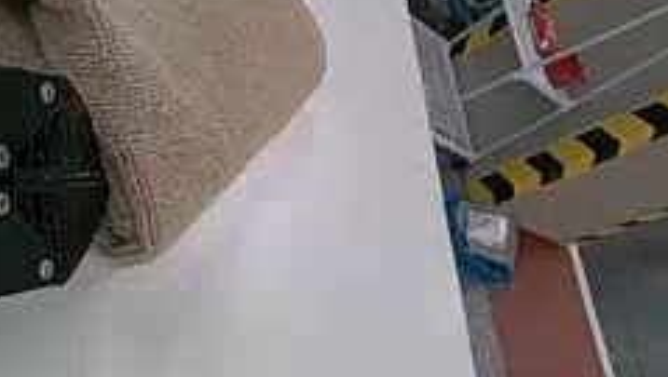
### Are the camera and point (336, 202) separated by more than 2 feet? Yes or no?
no

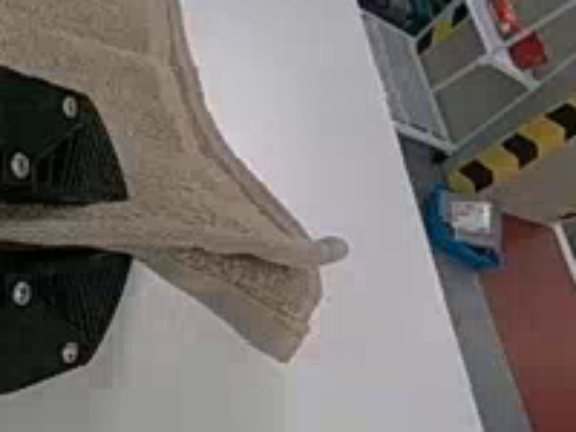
### Are the camera and point (516, 122) separated by more than 5 feet? Yes or no?
yes

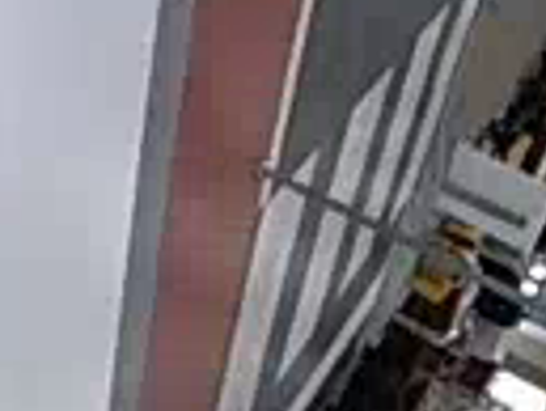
### Are the camera and point (450, 52) separated by more than 10 feet? Yes or no?
yes

